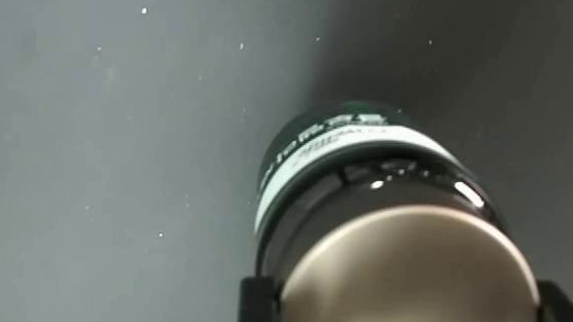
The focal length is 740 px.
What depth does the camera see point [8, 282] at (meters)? 0.360 meters
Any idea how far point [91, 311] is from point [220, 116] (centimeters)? 11.8 centimeters
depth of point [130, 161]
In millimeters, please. 351 millimeters
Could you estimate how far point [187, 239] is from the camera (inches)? 14.2 inches
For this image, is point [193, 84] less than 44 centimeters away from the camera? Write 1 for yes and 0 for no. 1
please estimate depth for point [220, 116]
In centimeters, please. 34.8 centimeters
